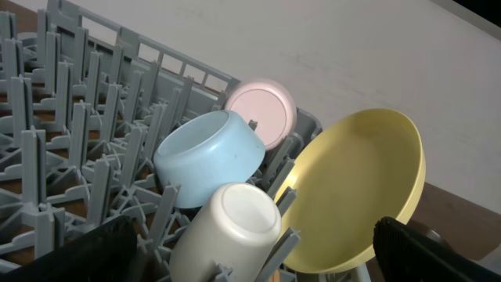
The depth of the cup at (231, 230) is 16.5 centimetres.
To reach the cup at (231, 230), the hand has to go left.
